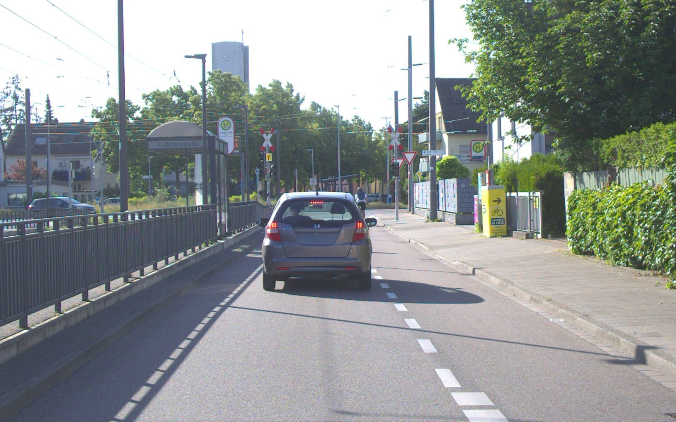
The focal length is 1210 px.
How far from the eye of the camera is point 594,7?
2500 cm

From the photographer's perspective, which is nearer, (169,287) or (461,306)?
(461,306)

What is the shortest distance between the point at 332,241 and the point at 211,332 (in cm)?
465

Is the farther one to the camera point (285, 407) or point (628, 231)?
point (628, 231)

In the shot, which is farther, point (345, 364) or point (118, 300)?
point (118, 300)

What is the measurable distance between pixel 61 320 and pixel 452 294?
296 inches

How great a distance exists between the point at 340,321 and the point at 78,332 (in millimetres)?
3403

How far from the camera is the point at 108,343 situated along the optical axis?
442 inches

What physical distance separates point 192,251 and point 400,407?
14639 millimetres

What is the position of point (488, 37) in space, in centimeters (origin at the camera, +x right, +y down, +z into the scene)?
(317, -350, 2503)

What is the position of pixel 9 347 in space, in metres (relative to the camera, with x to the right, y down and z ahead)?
(-2.65, 1.14, 9.81)

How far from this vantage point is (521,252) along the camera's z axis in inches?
1096

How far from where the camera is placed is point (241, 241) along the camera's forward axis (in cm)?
3299

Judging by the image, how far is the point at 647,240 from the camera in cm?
1953

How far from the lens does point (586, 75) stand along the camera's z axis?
24.9 metres

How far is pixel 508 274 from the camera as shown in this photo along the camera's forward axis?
67.8 feet

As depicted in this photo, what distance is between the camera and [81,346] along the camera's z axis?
35.7 ft

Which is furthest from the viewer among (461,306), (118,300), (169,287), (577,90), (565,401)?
(577,90)

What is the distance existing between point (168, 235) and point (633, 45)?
1008cm

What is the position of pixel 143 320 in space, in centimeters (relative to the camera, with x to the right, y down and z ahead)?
(-209, 123, 1311)

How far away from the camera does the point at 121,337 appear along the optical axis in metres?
11.8

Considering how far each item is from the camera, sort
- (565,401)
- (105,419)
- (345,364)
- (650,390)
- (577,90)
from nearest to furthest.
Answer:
(105,419) < (565,401) < (650,390) < (345,364) < (577,90)

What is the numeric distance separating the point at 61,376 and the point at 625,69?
16183 mm
